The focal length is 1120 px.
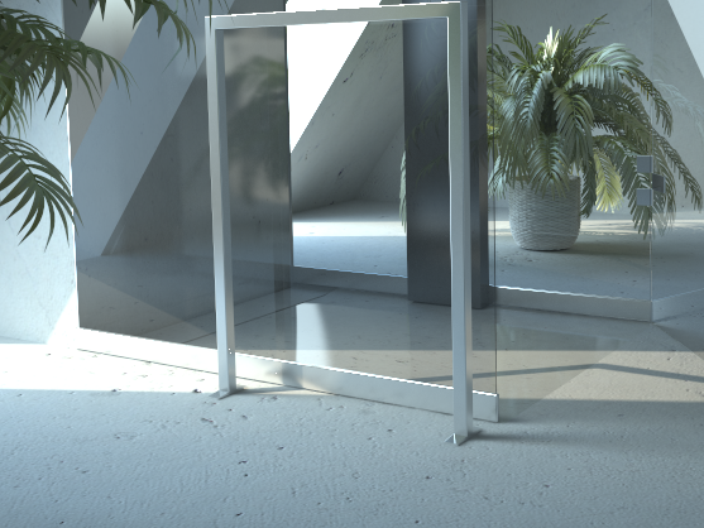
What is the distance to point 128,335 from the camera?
2908 mm

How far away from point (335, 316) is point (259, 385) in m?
0.27

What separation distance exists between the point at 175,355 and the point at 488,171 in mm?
992

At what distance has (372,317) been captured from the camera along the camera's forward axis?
2493mm

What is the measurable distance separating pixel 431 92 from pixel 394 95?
3.4 inches

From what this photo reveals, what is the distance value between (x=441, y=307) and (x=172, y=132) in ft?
2.68

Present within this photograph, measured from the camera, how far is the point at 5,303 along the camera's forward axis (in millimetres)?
3150

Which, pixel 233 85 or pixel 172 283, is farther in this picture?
pixel 172 283

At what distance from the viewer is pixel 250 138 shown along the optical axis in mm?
2590

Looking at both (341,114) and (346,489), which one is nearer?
(346,489)

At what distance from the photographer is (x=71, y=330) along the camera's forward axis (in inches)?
119

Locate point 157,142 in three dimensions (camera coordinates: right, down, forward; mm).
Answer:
(-483, -302, 2747)

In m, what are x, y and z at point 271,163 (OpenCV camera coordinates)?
(-0.19, -0.23, 2.57)

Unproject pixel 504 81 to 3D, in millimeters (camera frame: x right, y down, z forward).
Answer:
(452, -541, 3311)

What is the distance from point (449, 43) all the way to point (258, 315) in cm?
86

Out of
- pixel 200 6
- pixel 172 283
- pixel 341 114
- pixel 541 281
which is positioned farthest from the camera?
pixel 541 281

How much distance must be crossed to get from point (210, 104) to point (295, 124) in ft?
0.64

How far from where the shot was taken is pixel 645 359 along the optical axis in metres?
2.83

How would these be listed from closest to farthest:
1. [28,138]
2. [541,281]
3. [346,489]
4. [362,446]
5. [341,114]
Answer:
[346,489] → [362,446] → [341,114] → [28,138] → [541,281]

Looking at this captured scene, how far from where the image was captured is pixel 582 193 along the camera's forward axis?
10.6ft

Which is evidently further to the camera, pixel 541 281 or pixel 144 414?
pixel 541 281

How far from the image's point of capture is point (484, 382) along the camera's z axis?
93.3 inches

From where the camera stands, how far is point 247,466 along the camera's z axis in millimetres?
2139
